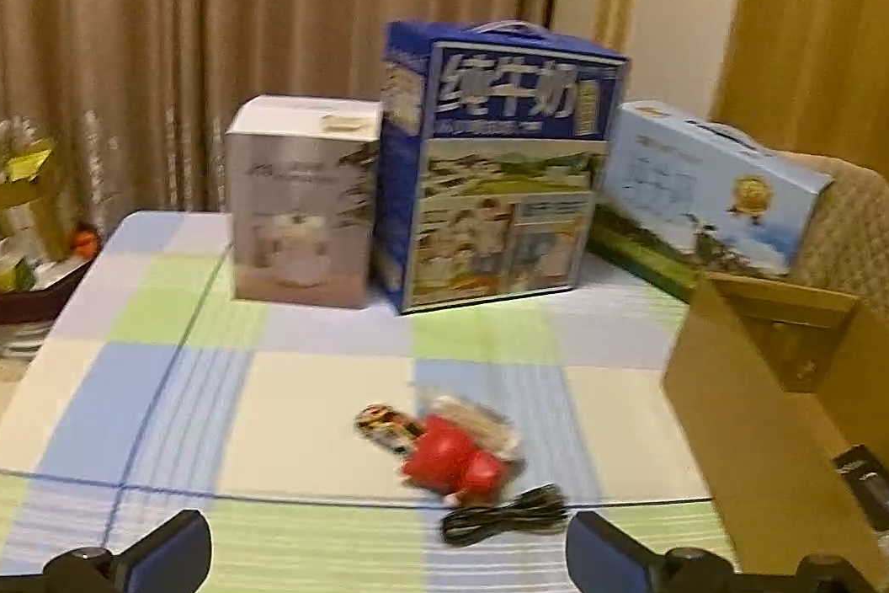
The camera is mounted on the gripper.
In the robot's view, is the red toy narrower than 1.9 cm?
A) No
B) Yes
Answer:
A)
To put the cardboard box seen at (x=694, y=196) where the tall blue milk carton seen at (x=497, y=116) is, should it go right or left in the photo?
A) right
B) left
Answer:
B)
Does the red toy appear to the left or to the right of the cardboard box seen at (x=694, y=196) in the frame?
A) left
B) right
Answer:
A)
For reaching the red toy, does the cardboard box seen at (x=694, y=196) go up or down in the picture?
A) up
B) down
Answer:
B)
camera-relative depth of the cardboard box seen at (x=694, y=196) versus the red toy: closer or farther?
A) closer
B) farther
Answer:
B)
Choose down or up: on screen, which way is the red toy from the tall blue milk carton seen at (x=497, y=116)?
A) up
B) down
Answer:
B)
